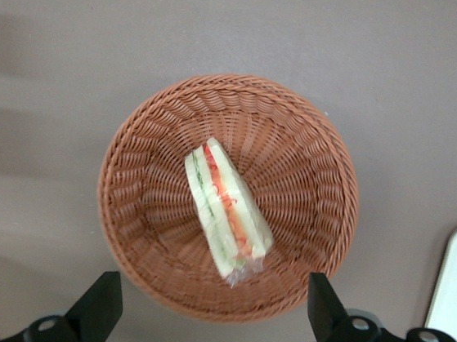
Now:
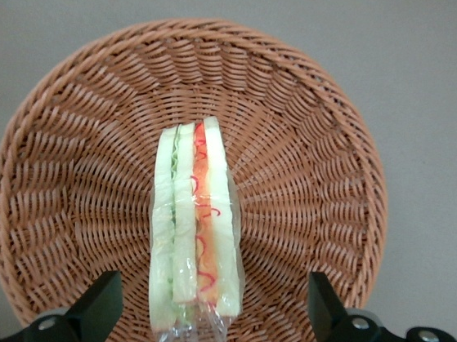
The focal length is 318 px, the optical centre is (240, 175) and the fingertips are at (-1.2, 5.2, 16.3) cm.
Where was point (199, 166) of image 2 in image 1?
[214, 176]
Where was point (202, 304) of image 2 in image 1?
[243, 255]
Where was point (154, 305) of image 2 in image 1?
[218, 264]
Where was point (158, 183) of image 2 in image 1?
[195, 195]
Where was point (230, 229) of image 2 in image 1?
[245, 208]
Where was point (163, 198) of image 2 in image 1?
[201, 204]
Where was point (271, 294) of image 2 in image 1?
[295, 231]
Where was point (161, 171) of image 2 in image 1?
[194, 187]
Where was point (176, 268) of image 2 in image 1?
[222, 241]
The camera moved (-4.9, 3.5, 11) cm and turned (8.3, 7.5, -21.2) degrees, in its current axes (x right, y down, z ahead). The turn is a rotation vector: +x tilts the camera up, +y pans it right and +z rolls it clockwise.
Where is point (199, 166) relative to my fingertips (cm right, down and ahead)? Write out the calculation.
Same point in image 1: (214, 176)
Lens distortion: small
With the camera's turn undone = (214, 176) rotated by (-8.3, -7.5, 21.2) degrees = (165, 204)
Parallax in y = 204 - 166 = 38 px
Pixels from centre = 204 - 175 = 29 px
Depth = (focal length · move down - pixels from centre · move ahead) / parallax = (318 · 3.5 - 29 · 11) / 38 = (1113 - 319) / 38 = 794 / 38 = 20.9 cm
Right of the camera = (x - centre x) · depth / focal length = (199 - 240) · 20.9 / 318 = -2.7 cm
Down from the camera = (y - centre y) · depth / focal length = (166 - 175) · 20.9 / 318 = -0.6 cm
From the fingertips = (right, down, depth) - fingertips = (-2.7, -0.6, 20.9) - (-1.2, 5.2, 16.3) = (-1.5, -5.8, 4.6) cm
Would the fingertips close on that exact spot? no
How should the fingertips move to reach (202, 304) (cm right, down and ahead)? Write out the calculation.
Same point in image 1: (243, 255)
Lens distortion: small
With the camera's turn undone = (243, 255) rotated by (-8.3, -7.5, 21.2) degrees = (161, 294)
Parallax in x = 161 - 202 = -41 px
Pixels from centre = 161 - 240 = -79 px
Depth = (focal length · move right - pixels from centre · move ahead) / parallax = (318 · (-4.9) - (-79) · 11) / (-41) = (-1558.2 - (-869)) / (-41) = -689.2 / (-41) = 16.8 cm
Right of the camera = (x - centre x) · depth / focal length = (202 - 240) · 16.8 / 318 = -2.0 cm
Down from the camera = (y - centre y) · depth / focal length = (304 - 175) · 16.8 / 318 = 6.8 cm
From the fingertips = (right, down, depth) - fingertips = (-2.0, 6.8, 16.8) - (-1.2, 5.2, 16.3) = (-0.8, 1.6, 0.5) cm
Would the fingertips close on that exact spot? maybe
